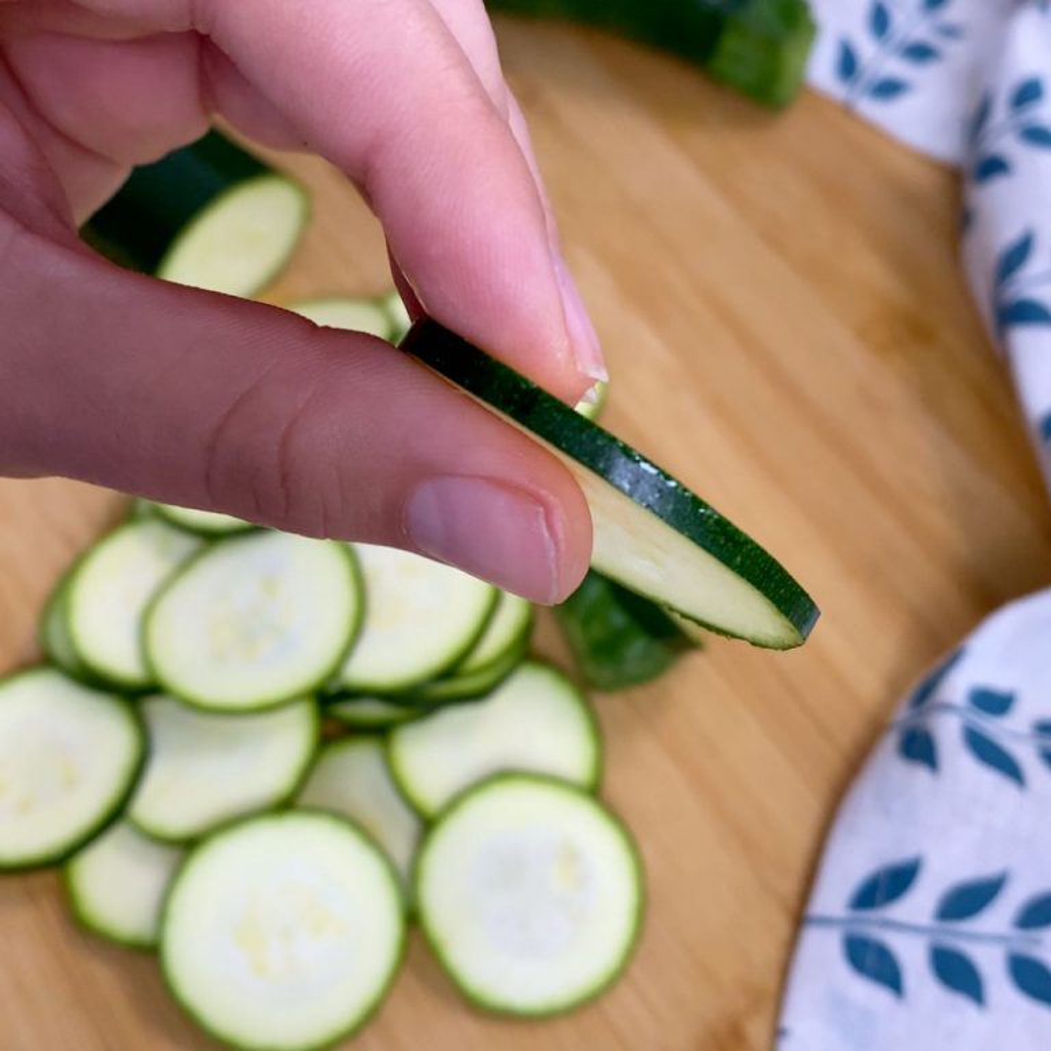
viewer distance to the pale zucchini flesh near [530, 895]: 33.4cm
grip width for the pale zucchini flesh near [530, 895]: 4.7cm
